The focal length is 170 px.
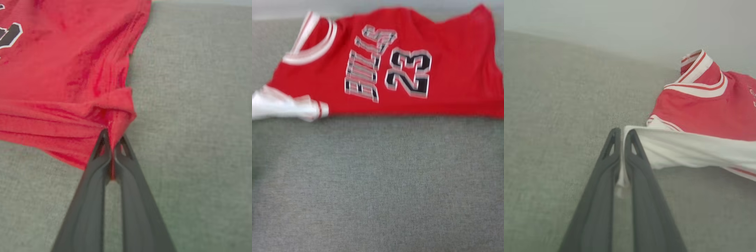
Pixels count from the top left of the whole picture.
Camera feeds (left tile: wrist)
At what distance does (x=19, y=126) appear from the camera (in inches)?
5.49

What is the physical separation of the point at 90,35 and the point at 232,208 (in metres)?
0.209

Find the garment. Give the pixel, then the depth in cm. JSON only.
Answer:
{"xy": [45, 70], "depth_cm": 17.0}

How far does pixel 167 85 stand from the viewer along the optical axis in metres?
0.169

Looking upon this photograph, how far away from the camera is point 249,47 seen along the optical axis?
19.9 cm

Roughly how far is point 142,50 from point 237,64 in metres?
0.101

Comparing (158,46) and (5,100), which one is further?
(158,46)

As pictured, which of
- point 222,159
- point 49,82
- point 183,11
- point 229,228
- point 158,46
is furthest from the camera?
point 183,11

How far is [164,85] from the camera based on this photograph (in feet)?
0.555

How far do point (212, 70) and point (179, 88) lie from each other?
1.74 inches

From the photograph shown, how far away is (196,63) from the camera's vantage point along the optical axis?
7.24 inches

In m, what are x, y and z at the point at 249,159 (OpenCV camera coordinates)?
(0.095, 0.026, 0.138)

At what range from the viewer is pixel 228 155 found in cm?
13.9

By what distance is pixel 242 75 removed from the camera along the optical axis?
0.583 ft

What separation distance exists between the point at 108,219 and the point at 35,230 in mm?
51

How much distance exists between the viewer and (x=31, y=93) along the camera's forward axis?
15.6cm

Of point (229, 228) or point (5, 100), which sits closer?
point (229, 228)

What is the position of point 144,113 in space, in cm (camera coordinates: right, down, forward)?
(1.6, -1.1, 15.3)
